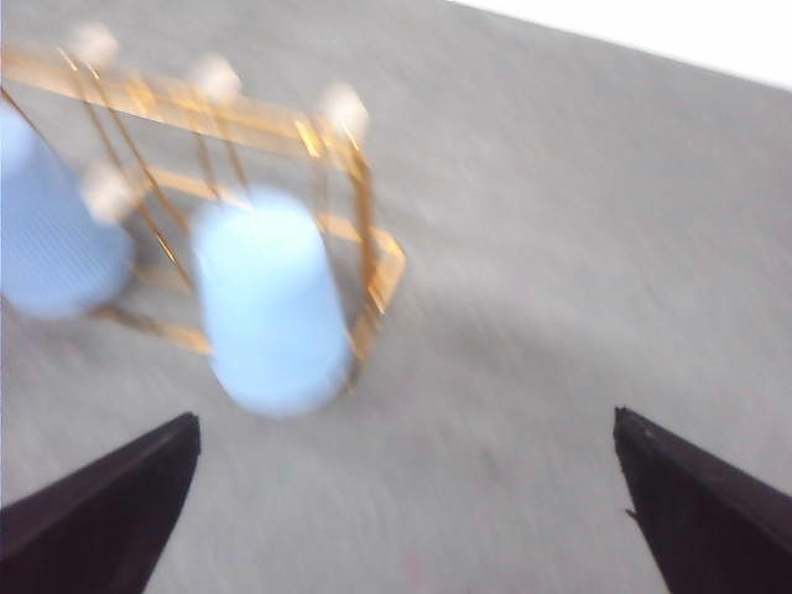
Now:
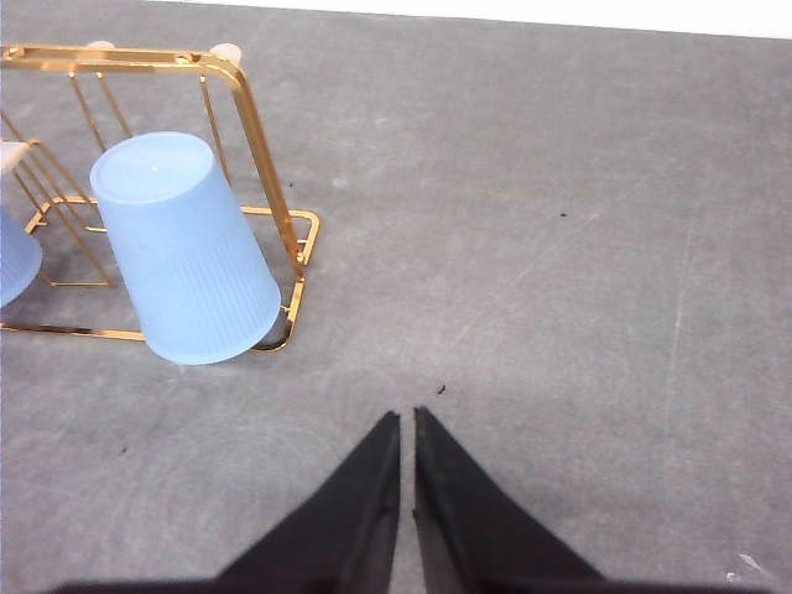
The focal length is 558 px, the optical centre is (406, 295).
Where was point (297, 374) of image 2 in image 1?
[355, 425]
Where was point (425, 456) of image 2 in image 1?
on the gripper
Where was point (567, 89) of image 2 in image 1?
[695, 150]
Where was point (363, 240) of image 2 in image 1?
[444, 288]
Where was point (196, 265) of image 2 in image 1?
[282, 340]
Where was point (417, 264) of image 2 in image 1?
[495, 328]
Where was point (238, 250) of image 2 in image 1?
[324, 325]
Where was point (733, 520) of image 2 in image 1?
out of view
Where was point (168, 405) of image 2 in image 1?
[230, 429]
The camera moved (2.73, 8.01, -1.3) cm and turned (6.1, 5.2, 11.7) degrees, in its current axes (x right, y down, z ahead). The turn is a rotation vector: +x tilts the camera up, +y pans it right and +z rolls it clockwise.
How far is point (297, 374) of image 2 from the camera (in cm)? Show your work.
In image 1: (355, 425)
Lens distortion: small
With the camera's turn undone = (355, 425) rotated by (-6.1, -5.2, -11.7) degrees = (336, 504)
Disparity in y = 504 - 374 = 130 px
Pixels from centre = 504 - 295 = 209 px
Depth = (focal length · move down - pixels from centre · move ahead) / disparity = (558 · 8.01 - 209 · (-1.3)) / 130 = (4469.58 - (-271.7)) / 130 = 4741.28 / 130 = 36.5 cm
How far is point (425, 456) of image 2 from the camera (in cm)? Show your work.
In image 1: it moves with the camera, so can't triangulate
Depth ≈ 10.1 cm
